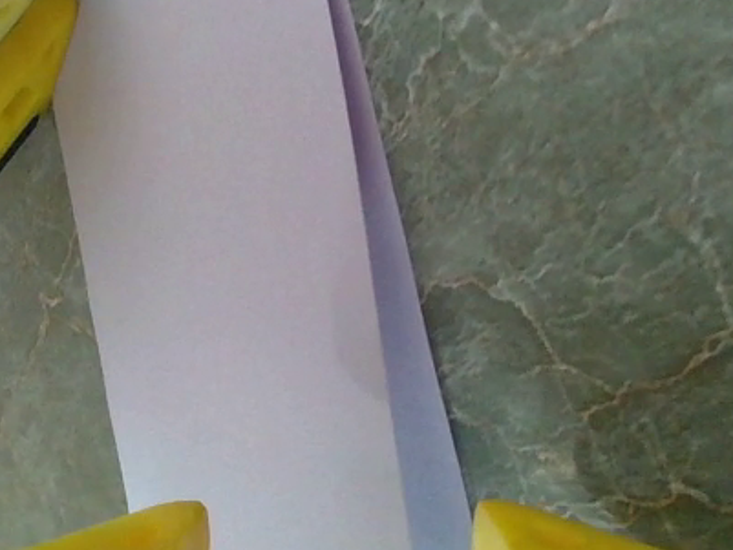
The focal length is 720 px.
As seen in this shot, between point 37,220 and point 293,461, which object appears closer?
point 293,461

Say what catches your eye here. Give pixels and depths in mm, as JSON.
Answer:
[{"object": "paper", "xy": [223, 253], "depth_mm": 140}]

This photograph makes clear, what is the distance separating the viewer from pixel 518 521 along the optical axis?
83mm

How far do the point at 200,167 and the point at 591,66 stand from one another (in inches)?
3.15

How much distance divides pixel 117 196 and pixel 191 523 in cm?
9.9

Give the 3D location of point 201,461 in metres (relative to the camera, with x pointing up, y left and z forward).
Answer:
(-0.043, 0.038, 0.164)

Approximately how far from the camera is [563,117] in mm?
88

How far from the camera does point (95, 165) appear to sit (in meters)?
0.165

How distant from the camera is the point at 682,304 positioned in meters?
0.084

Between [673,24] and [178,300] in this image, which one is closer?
[673,24]

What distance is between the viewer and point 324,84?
113 mm

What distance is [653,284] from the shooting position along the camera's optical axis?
0.282 feet

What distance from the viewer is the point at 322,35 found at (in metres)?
0.110

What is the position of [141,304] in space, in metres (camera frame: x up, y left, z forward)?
(-0.007, 0.053, 0.166)

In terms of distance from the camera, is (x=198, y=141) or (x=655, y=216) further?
(x=198, y=141)

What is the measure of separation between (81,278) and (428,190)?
11.5 centimetres

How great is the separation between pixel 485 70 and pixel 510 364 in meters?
0.041

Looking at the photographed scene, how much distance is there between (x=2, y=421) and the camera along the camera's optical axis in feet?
0.820
